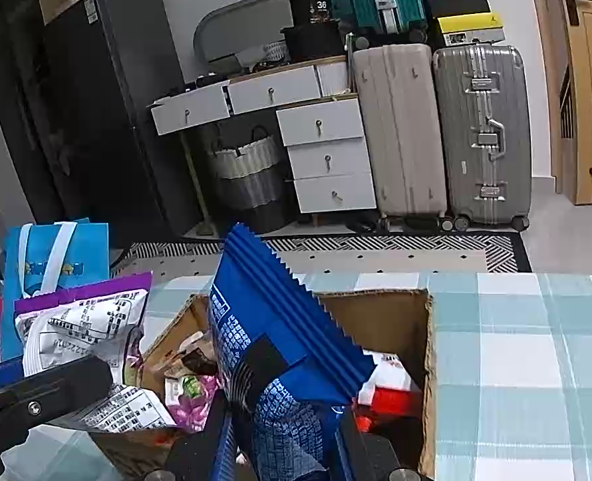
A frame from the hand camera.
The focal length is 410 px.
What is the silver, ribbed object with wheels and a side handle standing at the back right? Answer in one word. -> Suitcase
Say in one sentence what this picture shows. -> A robotic gripper is handling a blue packet above a cardboard box on a checked tablecloth in a furnished room.
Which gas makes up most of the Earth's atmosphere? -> Nitrogen
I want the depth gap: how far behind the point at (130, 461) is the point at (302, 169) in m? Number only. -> 1.75
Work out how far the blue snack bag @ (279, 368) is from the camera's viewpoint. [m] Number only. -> 0.09
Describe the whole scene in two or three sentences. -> A gripper holds a shiny blue packet over an open cardboard box containing other packaged items, on a table with a checked cloth. Another packet, white and purple, is at the left near a bright blue bag. In the background are a white dressing table with drawers, a woven basket, a dark cabinet and two upright cases on wheels.
